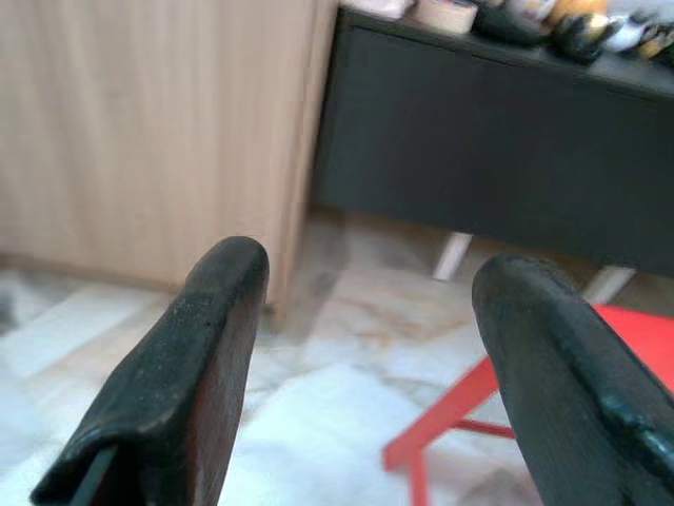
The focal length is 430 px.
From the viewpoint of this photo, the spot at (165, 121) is 57 centimetres away.
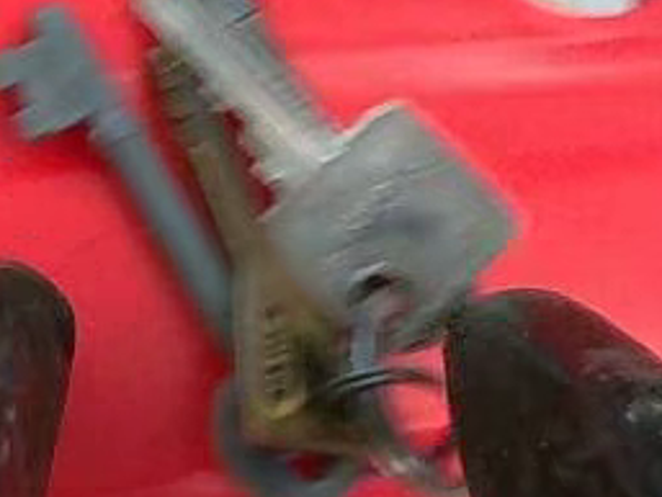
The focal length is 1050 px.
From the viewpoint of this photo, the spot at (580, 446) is 7 centimetres away.
